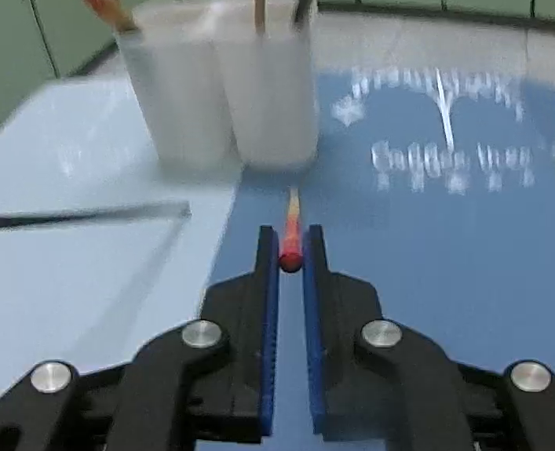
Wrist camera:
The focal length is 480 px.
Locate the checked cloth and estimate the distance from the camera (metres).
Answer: This image doesn't seem to have a checked cloth in it.
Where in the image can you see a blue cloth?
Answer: (483, 208)
